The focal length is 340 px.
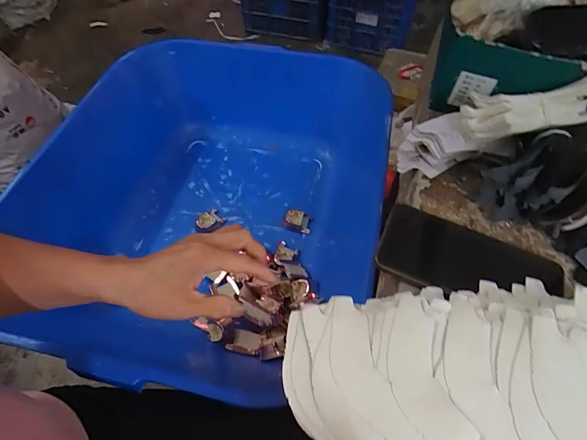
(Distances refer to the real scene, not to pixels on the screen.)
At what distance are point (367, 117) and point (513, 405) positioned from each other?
0.571 metres

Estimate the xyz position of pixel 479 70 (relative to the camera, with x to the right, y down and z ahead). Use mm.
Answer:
(211, -170, 386)

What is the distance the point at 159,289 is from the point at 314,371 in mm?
139

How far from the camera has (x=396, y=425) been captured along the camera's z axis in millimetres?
227

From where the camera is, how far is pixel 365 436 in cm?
23.1

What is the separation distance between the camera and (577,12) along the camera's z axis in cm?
34.3

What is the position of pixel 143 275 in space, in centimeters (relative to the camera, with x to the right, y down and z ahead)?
(-12.0, 4.5, 27.6)

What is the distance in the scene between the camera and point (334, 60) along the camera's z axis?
0.635 metres

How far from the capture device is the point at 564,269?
0.324m

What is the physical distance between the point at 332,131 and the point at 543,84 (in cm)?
40.4

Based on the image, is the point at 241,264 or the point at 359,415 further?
the point at 241,264

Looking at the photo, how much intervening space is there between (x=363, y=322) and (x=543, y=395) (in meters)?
0.125

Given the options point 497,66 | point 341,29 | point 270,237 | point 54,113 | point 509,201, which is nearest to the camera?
point 509,201

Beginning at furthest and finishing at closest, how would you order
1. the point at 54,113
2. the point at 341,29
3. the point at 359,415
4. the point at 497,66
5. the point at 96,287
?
the point at 341,29 > the point at 54,113 > the point at 497,66 > the point at 96,287 > the point at 359,415

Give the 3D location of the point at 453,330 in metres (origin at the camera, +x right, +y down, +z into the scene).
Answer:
(0.119, 0.083, 0.252)

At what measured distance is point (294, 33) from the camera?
6.060 ft

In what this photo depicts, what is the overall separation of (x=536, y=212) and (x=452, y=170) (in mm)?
94

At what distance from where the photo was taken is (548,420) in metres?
0.217

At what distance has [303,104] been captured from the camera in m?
0.705

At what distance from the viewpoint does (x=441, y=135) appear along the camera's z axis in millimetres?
377

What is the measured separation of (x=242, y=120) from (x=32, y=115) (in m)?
0.855

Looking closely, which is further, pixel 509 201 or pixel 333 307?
pixel 509 201

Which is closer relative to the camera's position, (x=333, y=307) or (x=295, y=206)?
(x=333, y=307)
